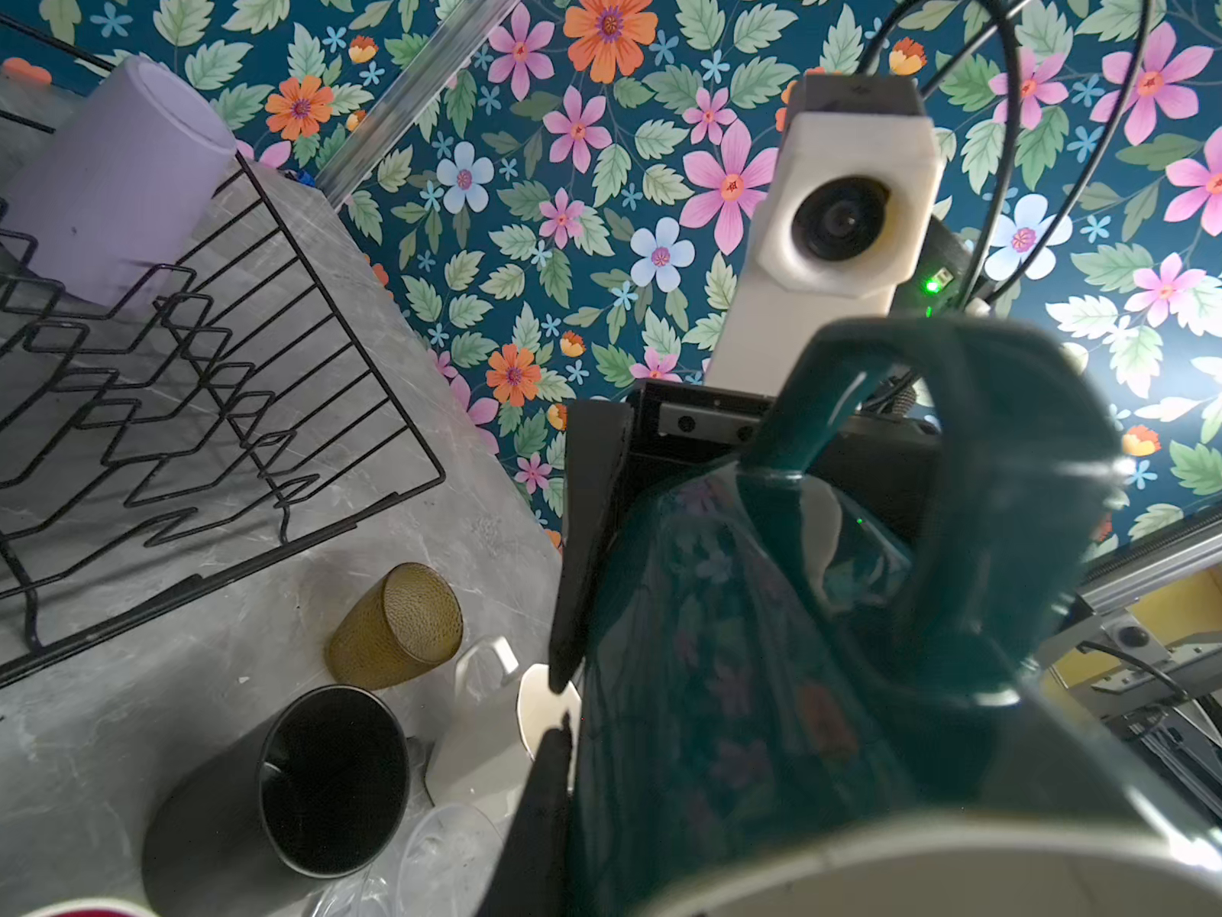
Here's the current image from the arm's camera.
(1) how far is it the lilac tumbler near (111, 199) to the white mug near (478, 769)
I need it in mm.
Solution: 405 millimeters.
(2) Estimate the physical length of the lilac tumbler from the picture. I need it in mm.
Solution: 144 millimeters.
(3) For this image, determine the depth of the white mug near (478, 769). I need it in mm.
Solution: 351 millimeters.
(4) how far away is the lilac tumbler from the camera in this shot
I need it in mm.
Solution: 304 millimeters.
